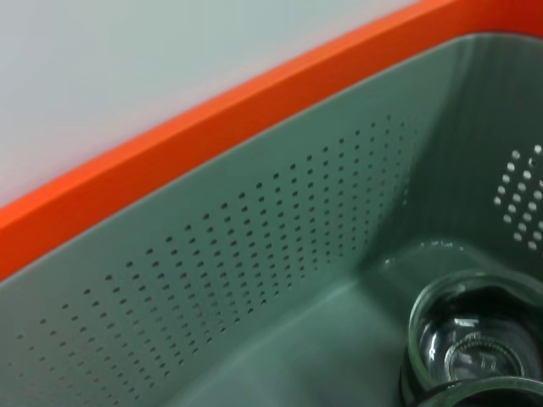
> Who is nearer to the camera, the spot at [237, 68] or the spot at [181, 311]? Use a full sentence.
The spot at [237, 68] and the spot at [181, 311] differ in depth, and the closer of them is the spot at [237, 68].
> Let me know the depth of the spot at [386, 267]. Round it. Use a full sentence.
Judging by eye, the spot at [386, 267] is 36 cm from the camera.
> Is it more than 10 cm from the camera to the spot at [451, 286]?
yes
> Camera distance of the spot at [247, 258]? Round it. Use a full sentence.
In this image, the depth of the spot at [247, 258] is roughly 28 cm.
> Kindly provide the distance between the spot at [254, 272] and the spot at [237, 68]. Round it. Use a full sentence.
The Euclidean distance from the spot at [254, 272] to the spot at [237, 68] measures 12 cm.
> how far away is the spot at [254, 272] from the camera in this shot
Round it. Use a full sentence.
The distance between the lens and the spot at [254, 272] is 29 cm.
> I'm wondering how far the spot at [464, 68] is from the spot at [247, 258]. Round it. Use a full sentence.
In the real scene, the spot at [247, 258] and the spot at [464, 68] are separated by 15 cm, point to point.
